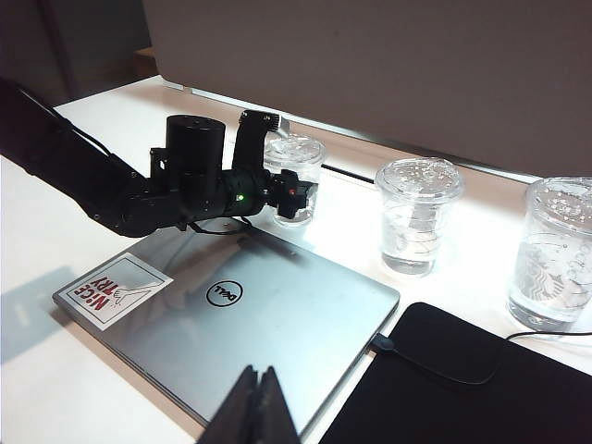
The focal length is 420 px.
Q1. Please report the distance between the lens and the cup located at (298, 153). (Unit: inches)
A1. around 21.7 in

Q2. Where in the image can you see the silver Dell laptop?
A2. (277, 324)

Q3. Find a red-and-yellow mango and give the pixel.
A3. I'd need a view that shows the red-and-yellow mango, and this one doesn't.

